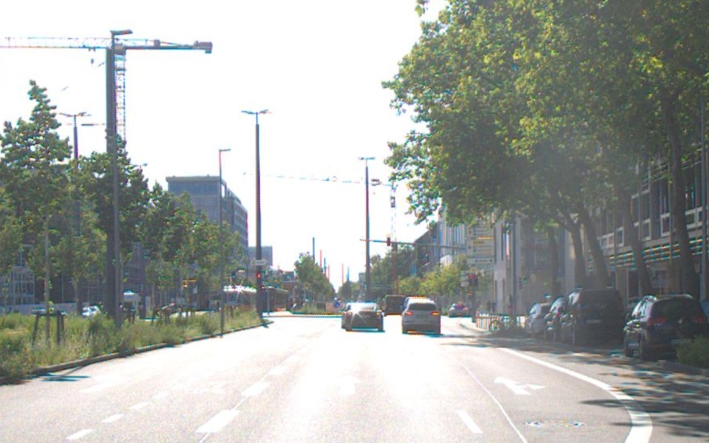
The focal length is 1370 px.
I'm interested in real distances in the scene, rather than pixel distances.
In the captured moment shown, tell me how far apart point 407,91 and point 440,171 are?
445 centimetres

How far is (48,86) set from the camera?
32347mm

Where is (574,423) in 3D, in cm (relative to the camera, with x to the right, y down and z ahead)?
(271, 238, 1680)

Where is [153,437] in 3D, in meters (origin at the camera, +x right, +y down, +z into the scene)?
(-2.21, 2.27, 14.98)

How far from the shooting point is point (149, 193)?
44633mm

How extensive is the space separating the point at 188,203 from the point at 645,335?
32791mm

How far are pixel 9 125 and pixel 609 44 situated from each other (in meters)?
14.9

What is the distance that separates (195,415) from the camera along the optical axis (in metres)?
17.8

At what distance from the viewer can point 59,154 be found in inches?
1249

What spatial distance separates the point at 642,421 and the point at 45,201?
18.3 metres

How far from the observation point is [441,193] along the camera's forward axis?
74502mm

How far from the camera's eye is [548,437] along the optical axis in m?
15.2

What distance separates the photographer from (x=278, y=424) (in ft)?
54.1

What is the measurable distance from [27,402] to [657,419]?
886cm

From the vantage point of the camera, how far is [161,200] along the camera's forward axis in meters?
53.5

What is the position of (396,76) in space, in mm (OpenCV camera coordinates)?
(2028, -6516, 65313)

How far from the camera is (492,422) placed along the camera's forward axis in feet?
55.3
